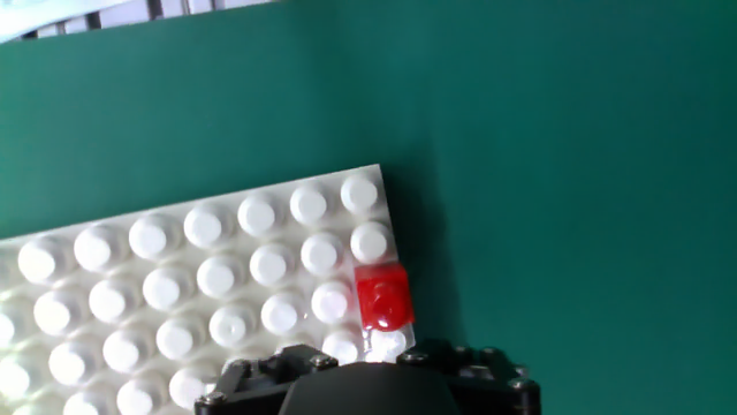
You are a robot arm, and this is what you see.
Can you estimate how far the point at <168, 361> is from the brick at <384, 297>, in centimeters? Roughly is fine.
Close to 15 centimeters.
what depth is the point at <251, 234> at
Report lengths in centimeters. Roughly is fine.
I'd say 33 centimeters.
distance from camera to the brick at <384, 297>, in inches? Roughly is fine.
Around 12 inches.
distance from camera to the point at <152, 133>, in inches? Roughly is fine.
Depth: 13 inches.
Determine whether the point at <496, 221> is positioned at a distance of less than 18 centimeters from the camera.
nope
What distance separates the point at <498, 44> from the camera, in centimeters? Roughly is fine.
I'd estimate 35 centimeters.
